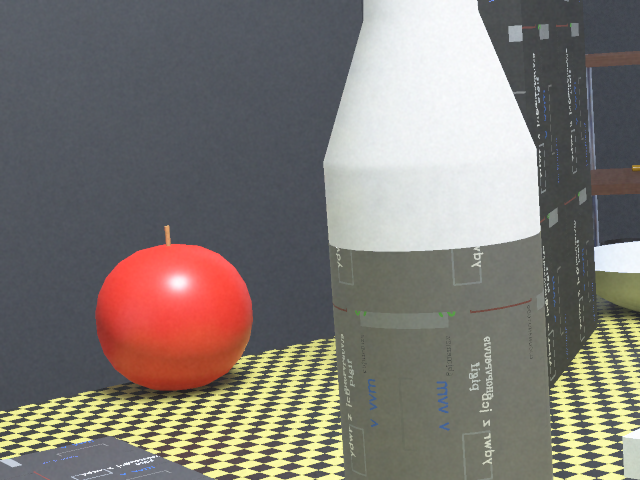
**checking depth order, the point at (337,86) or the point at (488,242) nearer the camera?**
The closer one is the point at (488,242).

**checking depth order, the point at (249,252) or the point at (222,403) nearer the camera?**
The closer one is the point at (222,403).

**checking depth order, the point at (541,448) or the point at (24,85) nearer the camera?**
The closer one is the point at (541,448).

